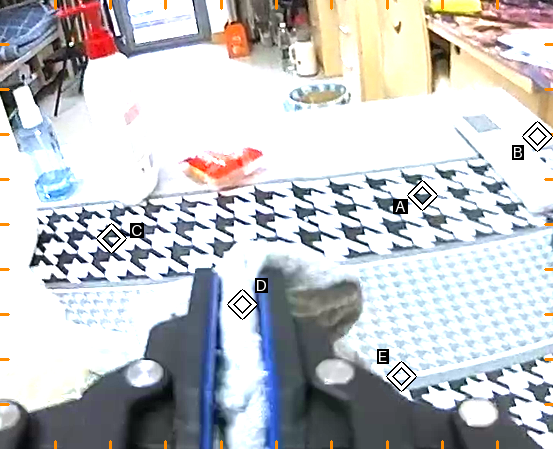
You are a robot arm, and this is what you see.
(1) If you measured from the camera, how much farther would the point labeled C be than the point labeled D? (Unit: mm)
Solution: 313
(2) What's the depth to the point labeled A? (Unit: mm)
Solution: 413
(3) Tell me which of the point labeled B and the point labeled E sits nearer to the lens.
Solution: point labeled E
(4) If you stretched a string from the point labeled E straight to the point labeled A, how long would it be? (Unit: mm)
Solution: 194
